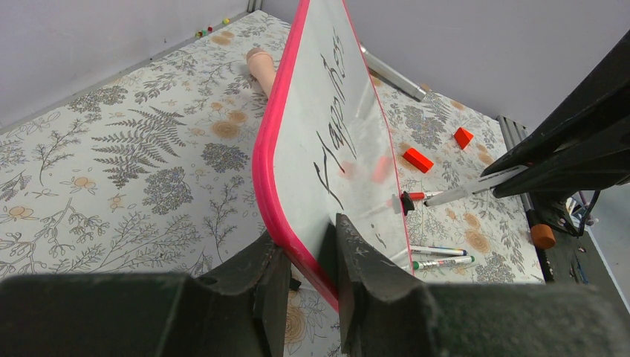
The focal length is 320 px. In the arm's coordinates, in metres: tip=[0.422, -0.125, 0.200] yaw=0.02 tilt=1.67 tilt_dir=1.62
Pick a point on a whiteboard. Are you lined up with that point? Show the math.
Whiteboard: at (325, 163)
Spot straight below the gripper: (311, 222)
Offset right in the image ≈ 0.003 m
Offset up in the image ≈ 0.030 m
Image right, in the arm's axes = (cos(yaw), sin(yaw)) = (cos(0.02), sin(0.02)) = (1.000, 0.020)
Image up, in the arm's axes = (-sin(yaw), cos(yaw)) = (-0.020, 1.000)
Move = offset right · image right + offset up · image up = 0.003 · (1.000, 0.020) + 0.030 · (-0.020, 1.000) = (0.002, 0.030) m
New position = tip + move = (0.422, -0.125) + (0.002, 0.030) = (0.424, -0.095) m
Distance to move = √(0.002² + 0.030²) = 0.030 m
Lined up (within 0.02 m)? 0.030 ≥ 0.02, so no
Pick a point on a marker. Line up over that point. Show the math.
Marker: at (455, 260)
Spot straight below the gripper: (311, 222)
Offset right in the image ≈ 0.252 m
Offset up in the image ≈ 0.138 m, ignoring height (the point only appears below the landing spot because of the viewpoint)
Image right, in the arm's axes = (cos(yaw), sin(yaw)) = (cos(0.02), sin(0.02)) = (1.000, 0.020)
Image up, in the arm's axes = (-sin(yaw), cos(yaw)) = (-0.020, 1.000)
Move = offset right · image right + offset up · image up = 0.252 · (1.000, 0.020) + 0.138 · (-0.020, 1.000) = (0.249, 0.143) m
New position = tip + move = (0.422, -0.125) + (0.249, 0.143) = (0.671, 0.018) m
Distance to move = √(0.249² + 0.143²) = 0.287 m
Lined up before moving (within 0.02 m)? 0.287 ≥ 0.02, so no
